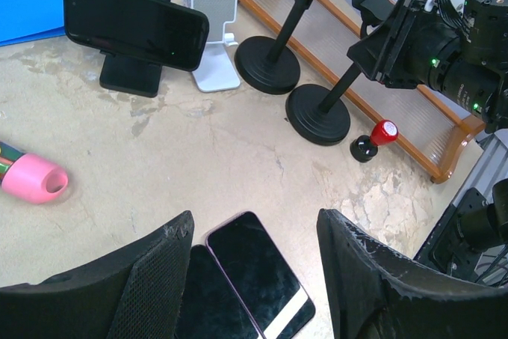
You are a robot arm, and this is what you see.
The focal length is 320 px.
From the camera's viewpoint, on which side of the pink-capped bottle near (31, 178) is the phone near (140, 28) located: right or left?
right
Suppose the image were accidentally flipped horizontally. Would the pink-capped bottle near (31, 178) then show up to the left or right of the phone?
right
